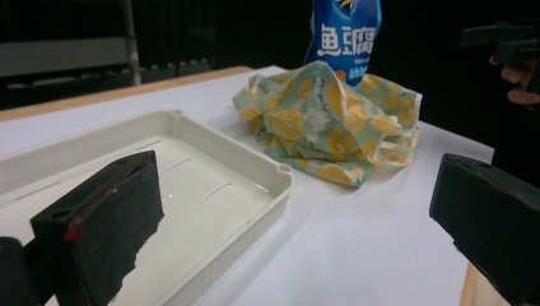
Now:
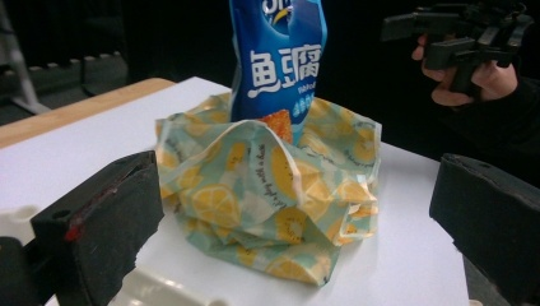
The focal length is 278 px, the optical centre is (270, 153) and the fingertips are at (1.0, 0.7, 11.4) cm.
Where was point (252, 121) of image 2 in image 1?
[319, 63]
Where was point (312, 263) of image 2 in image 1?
[350, 169]
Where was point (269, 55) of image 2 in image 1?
[334, 29]
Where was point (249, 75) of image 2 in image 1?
[319, 40]
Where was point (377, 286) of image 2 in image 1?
[400, 200]
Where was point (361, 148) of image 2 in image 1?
[404, 116]
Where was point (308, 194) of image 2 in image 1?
[351, 112]
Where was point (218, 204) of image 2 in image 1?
[290, 118]
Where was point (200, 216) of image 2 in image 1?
[276, 130]
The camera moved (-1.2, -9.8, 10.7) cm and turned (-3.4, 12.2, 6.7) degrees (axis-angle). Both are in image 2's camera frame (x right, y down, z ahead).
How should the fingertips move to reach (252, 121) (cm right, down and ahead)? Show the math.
Same point in image 1: (319, 63)
Lens distortion: small
Corrected for the turn = (319, 63) rotated by (3.4, -12.2, -6.7) degrees = (248, 44)
Disparity in y = 44 - 121 = -77 px
Pixels from centre = 44 - 153 = -109 px
Depth = (focal length · move down - pixels from centre · move ahead) / disparity = (278 · (-9.8) - (-109) · 10.7) / (-77) = (-2724.4 - (-1166.3)) / (-77) = -1558.1 / (-77) = 20.2 cm
Right of the camera = (x - centre x) · depth / focal length = (252 - 270) · 20.2 / 278 = -1.3 cm
Down from the camera = (y - centre y) · depth / focal length = (121 - 153) · 20.2 / 278 = -2.3 cm
From the fingertips = (right, down, depth) - fingertips = (-1.3, -2.3, 20.2) - (1.0, 0.7, 11.4) = (-2.3, -3.0, 8.8) cm
Between the fingers? no
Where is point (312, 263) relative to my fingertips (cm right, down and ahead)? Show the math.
Same point in image 1: (350, 169)
Lens distortion: small
Corrected for the turn = (350, 169) rotated by (3.4, -12.2, -6.7) degrees = (289, 146)
Disparity in y = 146 - 263 = -117 px
Pixels from centre = 146 - 153 = -7 px
Depth = (focal length · move down - pixels from centre · move ahead) / disparity = (278 · (-9.8) - (-7) · 10.7) / (-117) = (-2724.4 - (-74.9)) / (-117) = -2649.5 / (-117) = 22.6 cm
Right of the camera = (x - centre x) · depth / focal length = (312 - 270) · 22.6 / 278 = 3.4 cm
Down from the camera = (y - centre y) · depth / focal length = (263 - 153) · 22.6 / 278 = 8.9 cm
From the fingertips = (right, down, depth) - fingertips = (3.4, 8.9, 22.6) - (1.0, 0.7, 11.4) = (2.4, 8.2, 11.2) cm
Between the fingers? no
